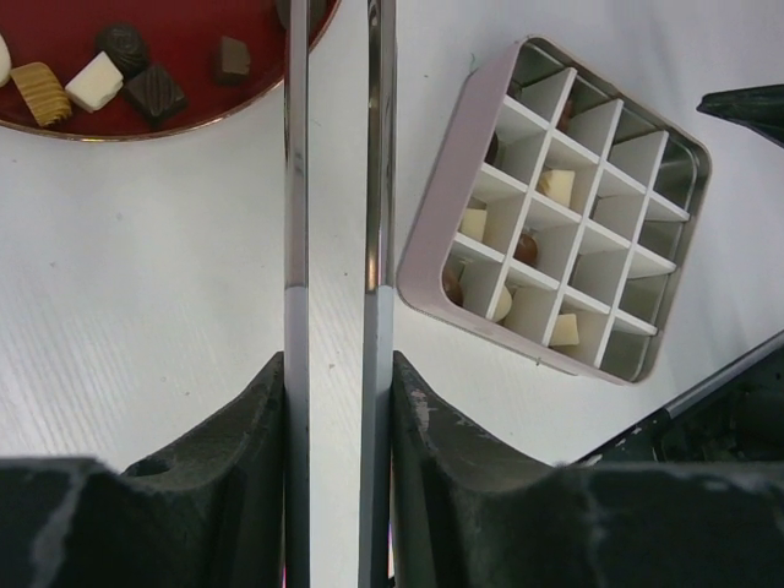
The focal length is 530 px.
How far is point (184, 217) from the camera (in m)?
0.309
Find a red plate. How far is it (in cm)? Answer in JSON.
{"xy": [47, 27], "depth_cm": 28.1}
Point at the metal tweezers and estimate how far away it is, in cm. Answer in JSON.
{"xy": [379, 294], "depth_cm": 11.1}
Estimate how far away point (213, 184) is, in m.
0.315
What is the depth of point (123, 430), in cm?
29.8
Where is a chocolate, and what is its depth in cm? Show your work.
Location: (156, 97)
Edges: (136, 109), (174, 81)
Apparent size = √((174 − 136)² + (109 − 81)²) = 47 px
Actual size ≈ 2.6 cm
Depth = focal length × actual size ÷ apparent size = 530 × 2.6 ÷ 47 = 29.3 cm
